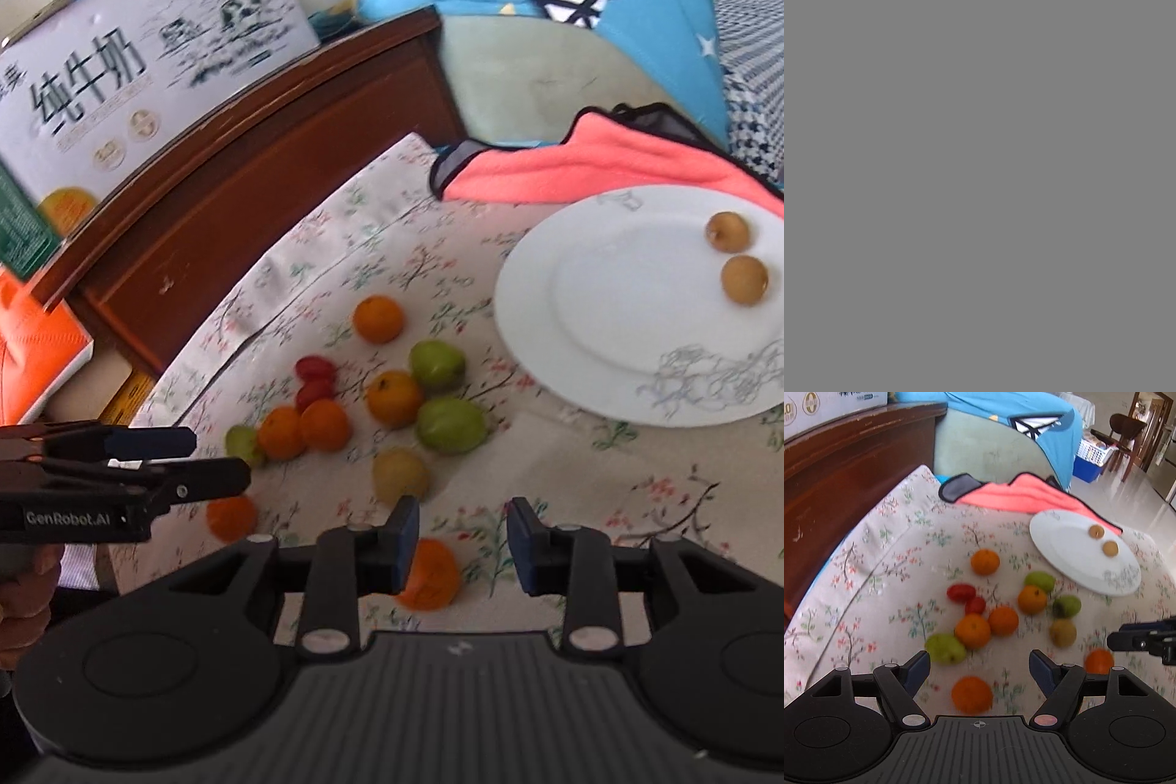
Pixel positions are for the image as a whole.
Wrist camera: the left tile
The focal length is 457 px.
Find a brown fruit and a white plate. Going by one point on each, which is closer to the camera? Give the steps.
Brown fruit: at (401, 476), depth ≈ 20.7 cm
White plate: at (618, 307), depth ≈ 24.3 cm
Depths: 20.7 < 24.3
Closer: brown fruit
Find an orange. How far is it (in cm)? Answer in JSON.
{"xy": [431, 577], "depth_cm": 17.1}
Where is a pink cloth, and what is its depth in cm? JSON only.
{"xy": [588, 164], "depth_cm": 31.3}
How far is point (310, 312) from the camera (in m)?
0.354
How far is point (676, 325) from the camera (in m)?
0.222
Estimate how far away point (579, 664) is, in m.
0.053
